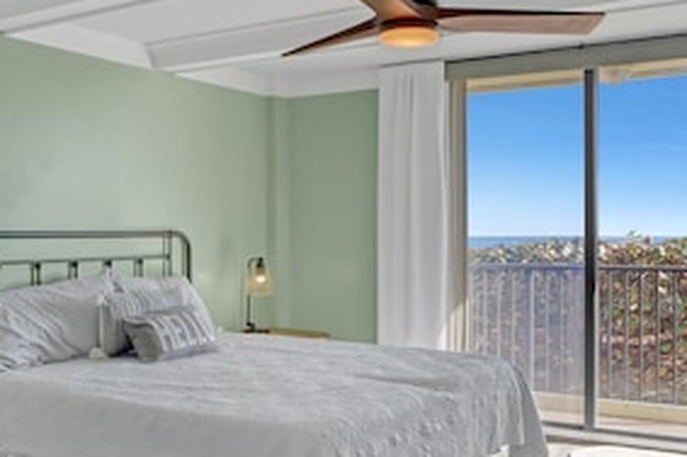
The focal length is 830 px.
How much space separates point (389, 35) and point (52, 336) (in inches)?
89.2

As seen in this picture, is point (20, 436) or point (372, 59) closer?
point (20, 436)

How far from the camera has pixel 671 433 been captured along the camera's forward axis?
5.78 m

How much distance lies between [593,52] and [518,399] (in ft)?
7.71

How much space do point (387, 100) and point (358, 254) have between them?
118cm

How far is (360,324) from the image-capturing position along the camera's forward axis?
6.34 metres

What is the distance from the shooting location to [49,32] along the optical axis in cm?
456

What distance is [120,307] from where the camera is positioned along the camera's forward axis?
4.35 m

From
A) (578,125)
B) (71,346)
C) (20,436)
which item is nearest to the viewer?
(20,436)

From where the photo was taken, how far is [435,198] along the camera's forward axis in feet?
19.1

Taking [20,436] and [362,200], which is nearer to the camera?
[20,436]

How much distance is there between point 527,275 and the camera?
634 centimetres

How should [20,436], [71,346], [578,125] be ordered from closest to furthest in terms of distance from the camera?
[20,436] → [71,346] → [578,125]

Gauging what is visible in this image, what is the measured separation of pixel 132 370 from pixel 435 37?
2.04m

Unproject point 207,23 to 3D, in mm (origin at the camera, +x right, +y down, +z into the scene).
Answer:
(-811, -1214, 4820)

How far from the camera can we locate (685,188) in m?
6.44

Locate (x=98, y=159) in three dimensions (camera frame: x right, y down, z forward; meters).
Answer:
(-1.50, -0.42, 4.91)

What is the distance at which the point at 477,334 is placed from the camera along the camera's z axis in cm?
655

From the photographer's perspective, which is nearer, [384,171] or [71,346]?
[71,346]

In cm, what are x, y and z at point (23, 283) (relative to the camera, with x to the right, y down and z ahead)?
(-177, 30, 439)

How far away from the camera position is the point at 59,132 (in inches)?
183

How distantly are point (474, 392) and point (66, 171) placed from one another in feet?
8.53

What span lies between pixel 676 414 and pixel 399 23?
4.34 meters
